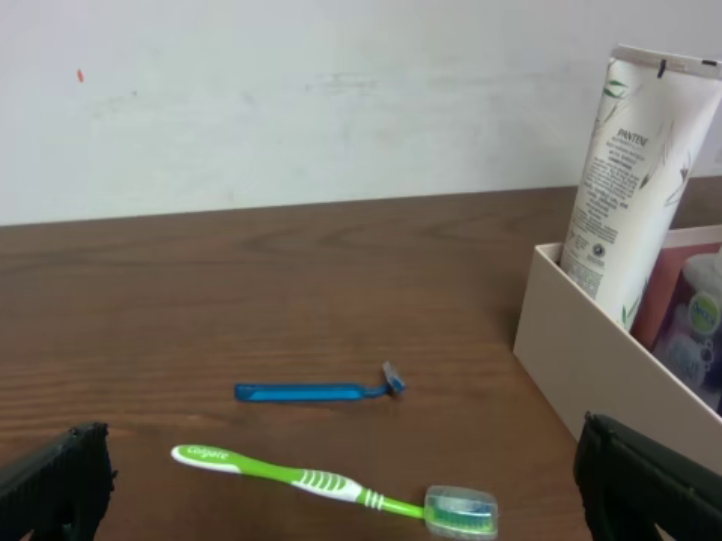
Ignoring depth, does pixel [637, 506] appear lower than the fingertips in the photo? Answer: yes
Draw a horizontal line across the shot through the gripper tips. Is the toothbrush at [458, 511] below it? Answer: yes
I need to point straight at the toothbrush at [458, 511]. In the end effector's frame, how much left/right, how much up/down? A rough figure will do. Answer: 6 cm to the right; 15 cm down
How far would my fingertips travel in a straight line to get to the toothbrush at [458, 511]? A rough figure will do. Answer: 19 cm
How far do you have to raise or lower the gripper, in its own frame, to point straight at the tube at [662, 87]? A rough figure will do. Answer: 5 cm up
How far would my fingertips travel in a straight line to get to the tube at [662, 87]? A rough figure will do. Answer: 25 cm
